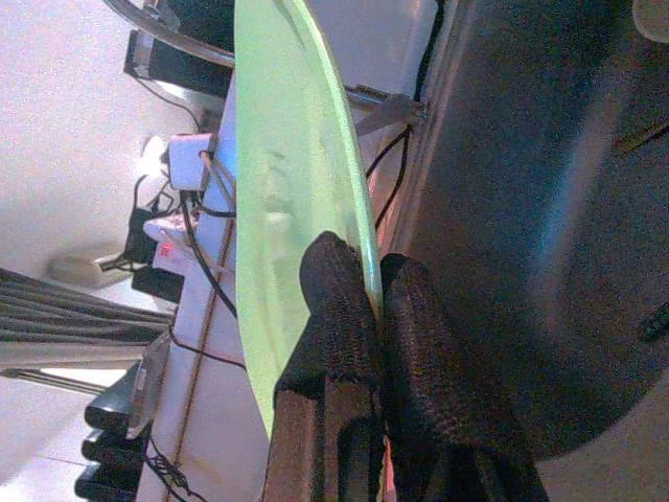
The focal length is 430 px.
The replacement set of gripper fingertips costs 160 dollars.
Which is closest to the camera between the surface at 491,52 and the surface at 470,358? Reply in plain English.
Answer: It looks like the surface at 470,358 is nearer.
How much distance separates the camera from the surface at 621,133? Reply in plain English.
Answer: Depth: 420 millimetres.
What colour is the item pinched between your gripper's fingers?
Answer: It is light green.
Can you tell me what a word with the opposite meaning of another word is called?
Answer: It is called an antonym.
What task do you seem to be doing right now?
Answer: Moving a plate with the gripper
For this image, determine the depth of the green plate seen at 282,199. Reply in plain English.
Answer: 188 millimetres, roughly.
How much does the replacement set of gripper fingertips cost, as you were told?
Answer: 160 dollars
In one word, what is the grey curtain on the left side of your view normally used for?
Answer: Shading
